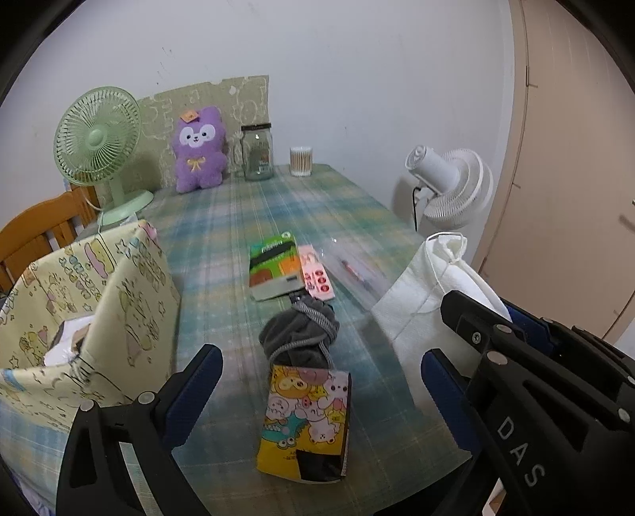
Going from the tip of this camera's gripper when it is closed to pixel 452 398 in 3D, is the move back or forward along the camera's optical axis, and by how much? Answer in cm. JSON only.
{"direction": "back", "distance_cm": 6.5}

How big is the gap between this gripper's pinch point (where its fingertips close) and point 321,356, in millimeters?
41

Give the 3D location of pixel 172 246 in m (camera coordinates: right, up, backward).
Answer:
(-0.222, 0.048, -0.317)

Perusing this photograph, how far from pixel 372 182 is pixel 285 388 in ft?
2.522

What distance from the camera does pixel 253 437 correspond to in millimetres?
135

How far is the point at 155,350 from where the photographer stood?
141 mm

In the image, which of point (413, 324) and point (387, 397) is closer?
point (413, 324)

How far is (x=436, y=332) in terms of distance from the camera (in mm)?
121

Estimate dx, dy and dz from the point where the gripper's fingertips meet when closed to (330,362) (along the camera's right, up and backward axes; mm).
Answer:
(8, -27, -41)

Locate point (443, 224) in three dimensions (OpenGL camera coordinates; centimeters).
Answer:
(37.6, 16.3, -66.4)

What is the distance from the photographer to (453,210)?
606mm

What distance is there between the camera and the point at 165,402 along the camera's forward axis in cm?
5.8

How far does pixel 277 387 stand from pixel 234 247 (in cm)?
22.3

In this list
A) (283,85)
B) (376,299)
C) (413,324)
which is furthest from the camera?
(283,85)

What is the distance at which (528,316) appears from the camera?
87 mm

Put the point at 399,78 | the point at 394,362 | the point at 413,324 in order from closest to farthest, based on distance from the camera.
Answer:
the point at 413,324 < the point at 394,362 < the point at 399,78

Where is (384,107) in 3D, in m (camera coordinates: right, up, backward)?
(0.201, 0.532, -0.607)

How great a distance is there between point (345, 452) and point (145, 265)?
0.616 ft

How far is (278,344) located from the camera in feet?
0.543

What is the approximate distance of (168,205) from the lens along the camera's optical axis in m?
0.446

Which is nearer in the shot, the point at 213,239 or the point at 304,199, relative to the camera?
the point at 213,239

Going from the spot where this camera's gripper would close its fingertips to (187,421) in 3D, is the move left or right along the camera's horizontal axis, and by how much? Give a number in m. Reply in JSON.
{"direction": "left", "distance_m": 0.046}

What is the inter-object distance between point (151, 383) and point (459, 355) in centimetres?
18.6

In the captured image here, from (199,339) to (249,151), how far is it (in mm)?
459

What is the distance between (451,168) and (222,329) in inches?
28.57

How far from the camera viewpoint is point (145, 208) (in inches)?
17.55
